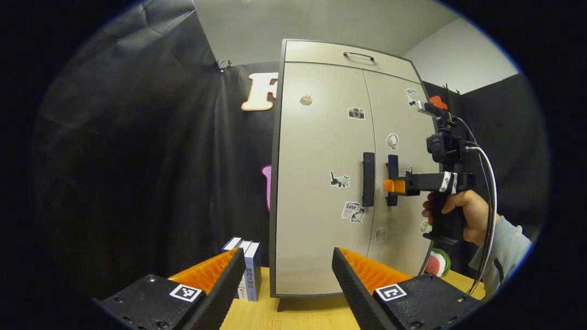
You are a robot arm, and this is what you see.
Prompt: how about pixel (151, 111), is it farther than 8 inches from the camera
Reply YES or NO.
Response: YES

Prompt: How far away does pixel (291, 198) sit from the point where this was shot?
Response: 15.7 inches

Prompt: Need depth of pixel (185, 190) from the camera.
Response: 24.5 inches

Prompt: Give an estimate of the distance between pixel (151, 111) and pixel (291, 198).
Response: 20.1 inches

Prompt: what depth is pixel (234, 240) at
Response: 21.6 inches

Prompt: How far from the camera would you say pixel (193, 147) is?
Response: 27.2 inches

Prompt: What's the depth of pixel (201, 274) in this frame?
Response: 3.3 inches

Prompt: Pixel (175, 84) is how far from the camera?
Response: 18.2 inches

